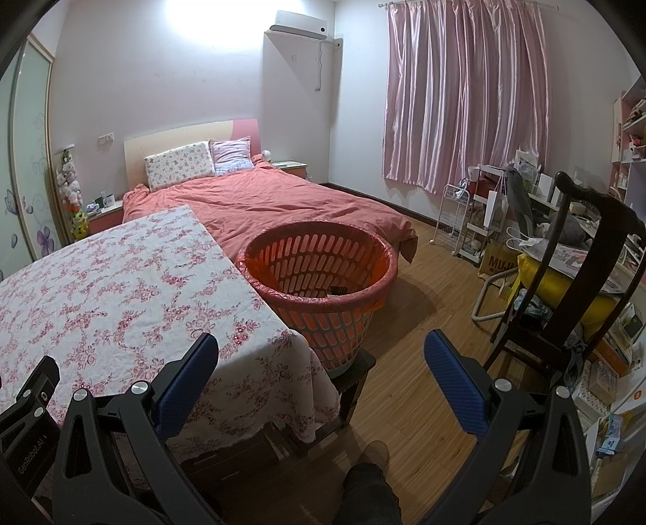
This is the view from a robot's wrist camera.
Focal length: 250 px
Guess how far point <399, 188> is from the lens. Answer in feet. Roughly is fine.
9 ft
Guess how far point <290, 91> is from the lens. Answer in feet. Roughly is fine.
8 ft
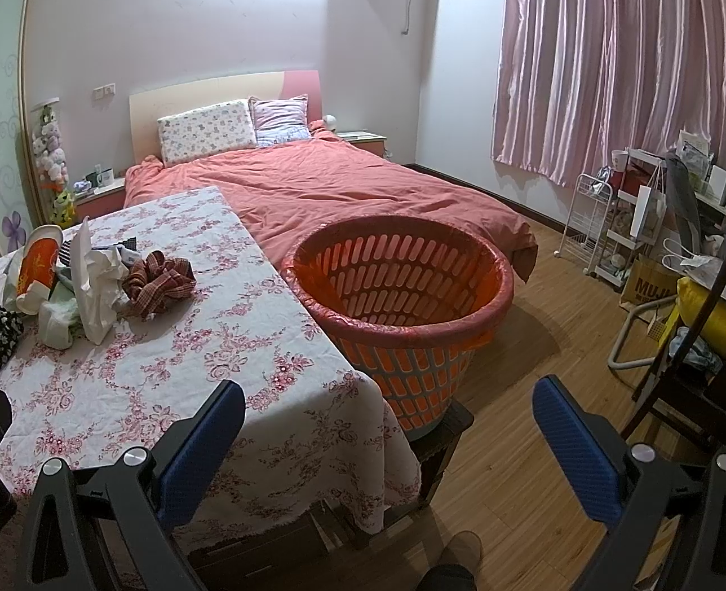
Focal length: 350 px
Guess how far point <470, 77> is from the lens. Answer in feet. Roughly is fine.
8 ft
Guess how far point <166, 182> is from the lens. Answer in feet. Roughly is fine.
5 ft
